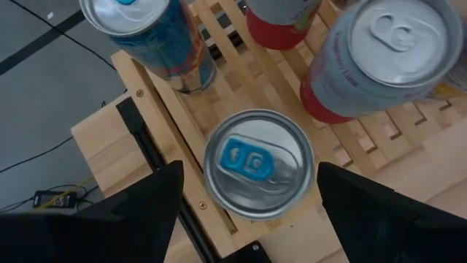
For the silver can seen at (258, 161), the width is 5.2 centimetres.
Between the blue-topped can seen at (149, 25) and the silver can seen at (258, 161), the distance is 9.0 centimetres.
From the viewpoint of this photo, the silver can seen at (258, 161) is 11.2 centimetres away.
